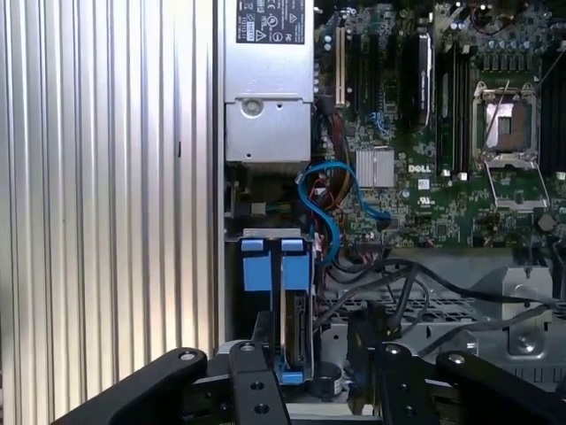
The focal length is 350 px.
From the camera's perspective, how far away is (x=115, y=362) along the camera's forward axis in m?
0.413

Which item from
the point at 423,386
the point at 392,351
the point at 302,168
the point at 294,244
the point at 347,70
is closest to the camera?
the point at 423,386

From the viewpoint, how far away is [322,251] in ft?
1.097

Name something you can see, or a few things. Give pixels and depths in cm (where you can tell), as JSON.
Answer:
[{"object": "blue cable", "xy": [332, 166]}, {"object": "disk", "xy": [296, 336], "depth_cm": 28.1}]

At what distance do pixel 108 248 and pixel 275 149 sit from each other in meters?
0.262

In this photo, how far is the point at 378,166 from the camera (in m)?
0.399

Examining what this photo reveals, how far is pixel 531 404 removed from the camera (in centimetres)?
8.9

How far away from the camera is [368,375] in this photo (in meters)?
0.116

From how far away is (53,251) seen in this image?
40.5cm

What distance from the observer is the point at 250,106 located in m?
0.256

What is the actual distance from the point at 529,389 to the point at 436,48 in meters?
0.392

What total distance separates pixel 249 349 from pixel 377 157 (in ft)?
1.060

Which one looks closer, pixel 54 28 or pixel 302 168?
pixel 302 168

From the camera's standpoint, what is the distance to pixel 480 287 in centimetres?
36.7

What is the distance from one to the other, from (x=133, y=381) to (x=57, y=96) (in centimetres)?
41.7

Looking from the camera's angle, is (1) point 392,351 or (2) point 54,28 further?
(2) point 54,28

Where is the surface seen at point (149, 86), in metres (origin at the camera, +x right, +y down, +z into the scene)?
(-0.154, -0.152, 0.405)

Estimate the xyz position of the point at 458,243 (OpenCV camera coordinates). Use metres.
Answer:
(0.210, 0.031, 0.415)
